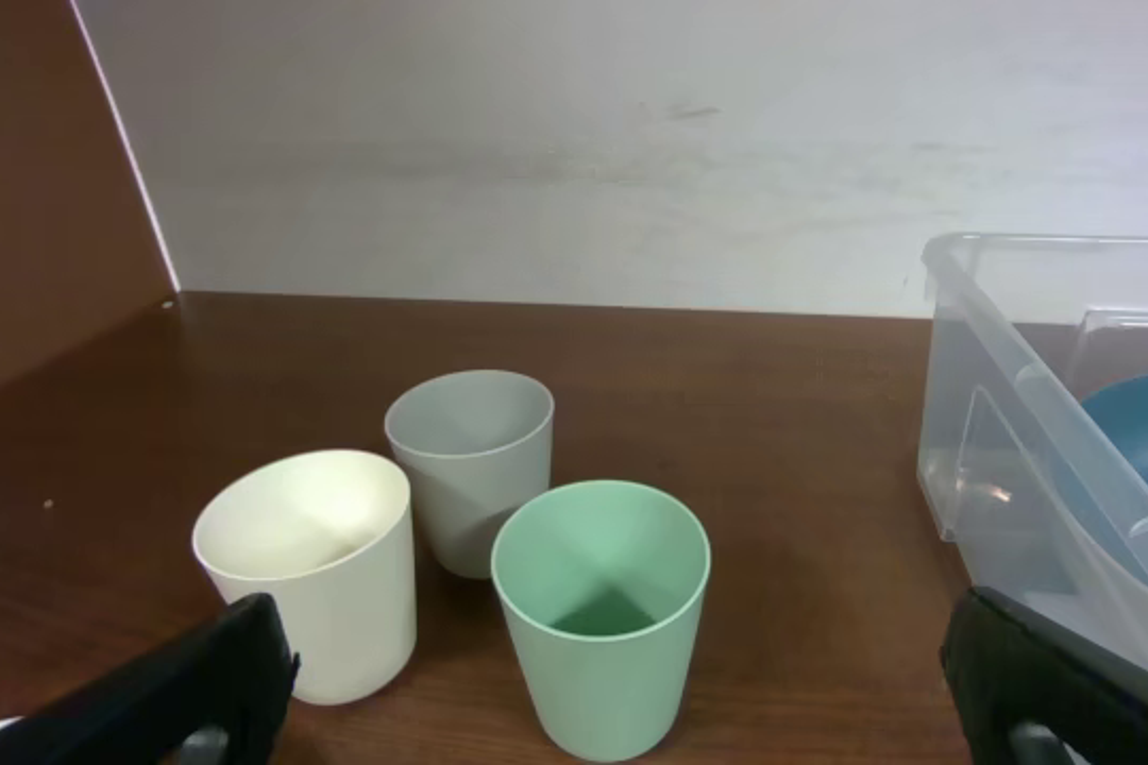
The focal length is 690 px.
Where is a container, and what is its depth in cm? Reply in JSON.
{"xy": [1070, 315], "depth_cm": 37.1}
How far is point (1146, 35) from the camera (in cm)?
48.9
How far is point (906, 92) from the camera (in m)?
0.528
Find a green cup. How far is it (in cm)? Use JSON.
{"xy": [602, 559], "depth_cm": 28.8}
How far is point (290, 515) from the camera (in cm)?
29.2
